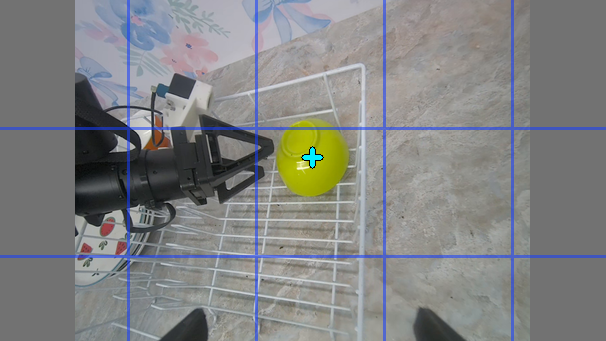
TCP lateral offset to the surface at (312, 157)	Right 5 millimetres
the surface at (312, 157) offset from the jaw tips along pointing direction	209 millimetres
